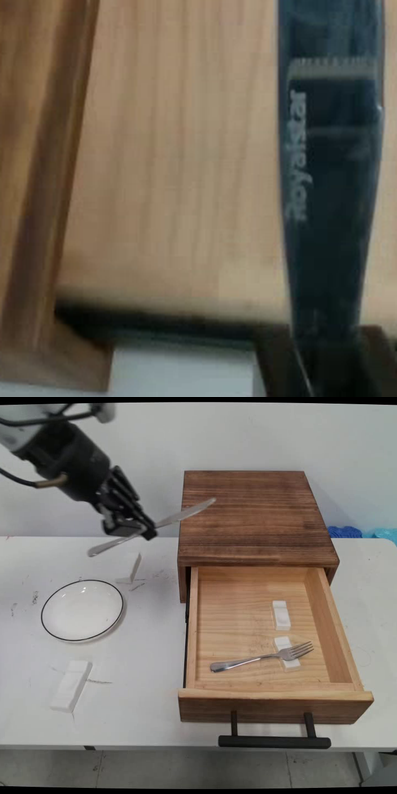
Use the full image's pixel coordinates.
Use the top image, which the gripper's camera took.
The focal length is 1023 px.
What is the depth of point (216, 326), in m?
0.421
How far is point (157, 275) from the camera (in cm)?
39.0
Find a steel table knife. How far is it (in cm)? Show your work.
Location: (326, 135)
Endpoints: (279, 122), (382, 122)
Apparent size = 382 − 279 = 103 px
Physical size ≈ 1.7 cm
Depth = focal length × physical size ÷ apparent size = 1023 × 1.7 ÷ 103 = 16.9 cm
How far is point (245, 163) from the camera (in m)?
0.490
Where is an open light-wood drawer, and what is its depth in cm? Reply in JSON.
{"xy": [166, 202], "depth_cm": 49.1}
